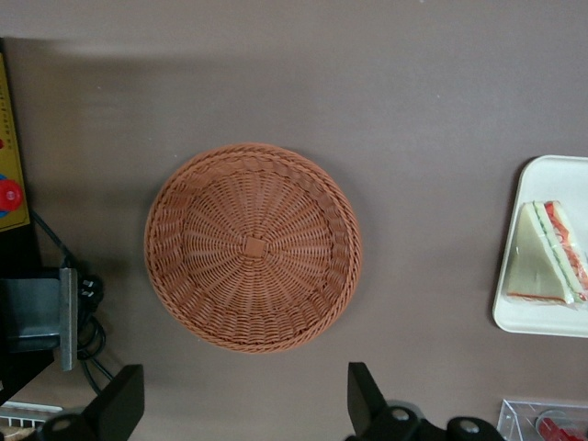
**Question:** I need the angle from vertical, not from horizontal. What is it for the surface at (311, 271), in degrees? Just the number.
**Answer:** 85

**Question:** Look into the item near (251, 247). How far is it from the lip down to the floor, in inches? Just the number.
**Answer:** 1.8

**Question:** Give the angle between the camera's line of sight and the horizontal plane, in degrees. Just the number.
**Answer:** 78

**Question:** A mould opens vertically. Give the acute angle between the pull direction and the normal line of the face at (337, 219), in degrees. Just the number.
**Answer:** 62

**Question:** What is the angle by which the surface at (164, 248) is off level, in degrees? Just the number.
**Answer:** 56

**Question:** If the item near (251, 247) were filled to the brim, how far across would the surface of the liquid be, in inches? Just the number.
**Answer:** 10.8

